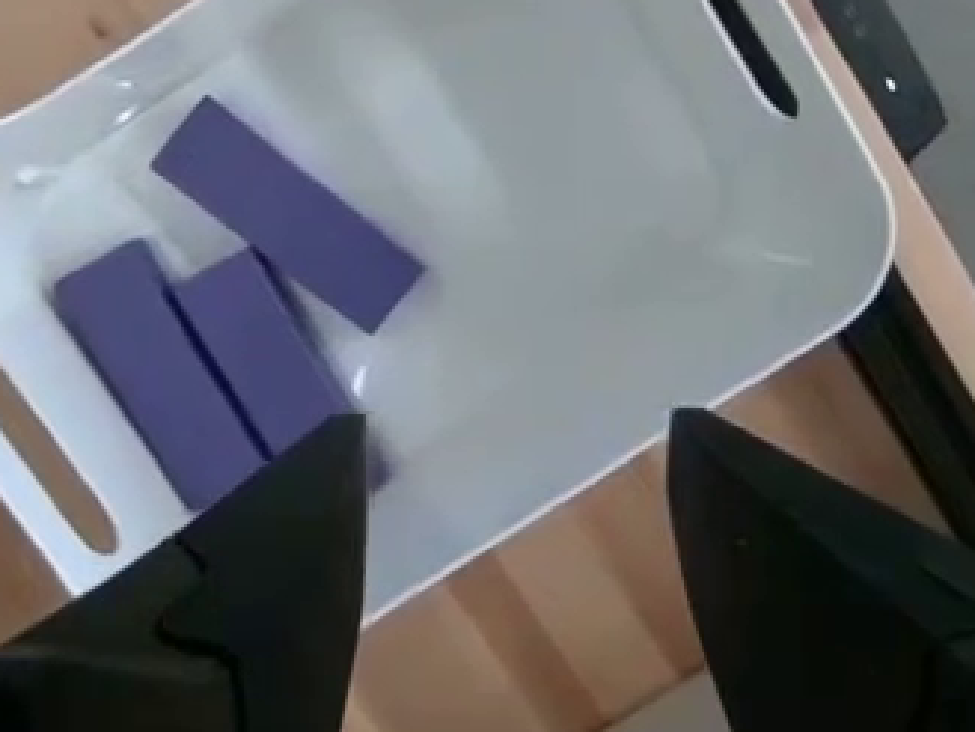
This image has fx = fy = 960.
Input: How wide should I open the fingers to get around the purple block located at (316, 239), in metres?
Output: About 0.02 m
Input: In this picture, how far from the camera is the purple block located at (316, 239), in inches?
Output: About 10 in
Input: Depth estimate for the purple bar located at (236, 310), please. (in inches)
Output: About 10 in
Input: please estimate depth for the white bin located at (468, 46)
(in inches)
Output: About 11 in
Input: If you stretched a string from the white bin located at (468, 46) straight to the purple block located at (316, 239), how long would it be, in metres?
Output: About 0.07 m
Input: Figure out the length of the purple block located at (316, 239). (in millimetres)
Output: About 74 mm
